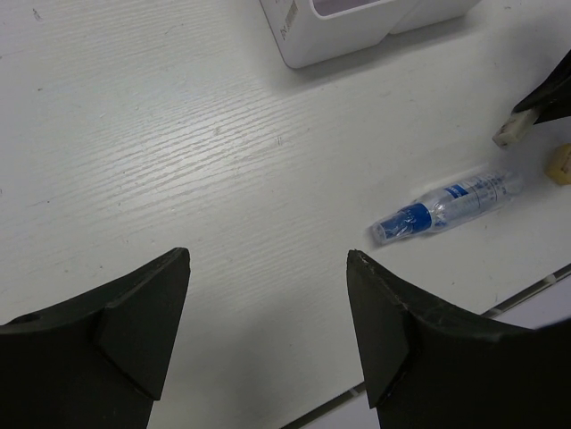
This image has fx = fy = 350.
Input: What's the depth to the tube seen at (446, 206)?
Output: 27.2 centimetres
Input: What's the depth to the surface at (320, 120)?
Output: 28.3 centimetres
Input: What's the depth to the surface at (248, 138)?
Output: 27.0 centimetres
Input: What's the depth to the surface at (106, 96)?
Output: 25.0 centimetres
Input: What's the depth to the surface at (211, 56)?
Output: 26.7 centimetres
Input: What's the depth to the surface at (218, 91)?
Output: 26.7 centimetres
